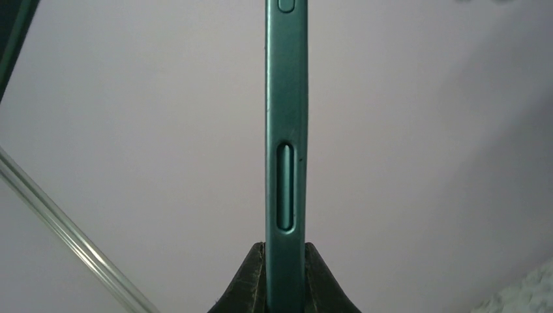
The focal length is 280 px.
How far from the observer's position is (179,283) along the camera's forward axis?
59.8 centimetres

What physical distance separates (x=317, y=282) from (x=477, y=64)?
0.42 m

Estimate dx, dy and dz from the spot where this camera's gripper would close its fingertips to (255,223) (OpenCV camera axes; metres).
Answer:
(-0.041, 0.088, 0.418)

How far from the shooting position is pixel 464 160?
39.5cm

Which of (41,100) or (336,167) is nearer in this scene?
(336,167)

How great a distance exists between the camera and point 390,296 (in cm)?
46.7

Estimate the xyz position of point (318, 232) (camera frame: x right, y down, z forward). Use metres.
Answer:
(0.070, 0.131, 0.481)

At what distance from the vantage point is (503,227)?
39.8cm

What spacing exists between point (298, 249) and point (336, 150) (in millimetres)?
389

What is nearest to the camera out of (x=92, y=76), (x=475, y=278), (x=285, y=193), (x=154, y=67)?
(x=285, y=193)

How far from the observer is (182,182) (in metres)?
0.54

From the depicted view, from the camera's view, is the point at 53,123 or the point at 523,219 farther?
the point at 53,123

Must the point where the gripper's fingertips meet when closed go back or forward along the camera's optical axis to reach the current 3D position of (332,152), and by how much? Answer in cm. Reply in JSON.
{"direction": "forward", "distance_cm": 35.1}

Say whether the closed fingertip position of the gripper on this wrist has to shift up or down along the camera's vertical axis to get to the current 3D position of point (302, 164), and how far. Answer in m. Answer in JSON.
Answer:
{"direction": "up", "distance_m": 0.032}

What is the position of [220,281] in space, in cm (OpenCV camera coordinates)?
(-11.6, 25.3, 56.6)

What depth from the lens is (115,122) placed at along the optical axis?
547mm

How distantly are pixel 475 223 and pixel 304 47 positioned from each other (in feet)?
1.52

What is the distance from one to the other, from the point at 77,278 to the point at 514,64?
855 mm

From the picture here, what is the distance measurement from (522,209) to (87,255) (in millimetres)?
809

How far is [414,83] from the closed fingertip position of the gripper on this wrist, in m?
0.38

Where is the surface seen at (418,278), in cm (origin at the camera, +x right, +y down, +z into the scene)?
(22.6, 19.7, 44.8)

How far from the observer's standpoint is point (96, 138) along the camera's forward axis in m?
0.57

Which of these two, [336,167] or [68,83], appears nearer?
[336,167]

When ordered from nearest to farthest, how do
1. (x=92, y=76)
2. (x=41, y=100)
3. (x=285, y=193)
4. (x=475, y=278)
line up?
(x=285, y=193), (x=475, y=278), (x=92, y=76), (x=41, y=100)

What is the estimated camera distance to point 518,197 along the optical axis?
0.39 meters

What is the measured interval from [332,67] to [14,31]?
617 millimetres

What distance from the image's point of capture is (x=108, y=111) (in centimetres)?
54.6
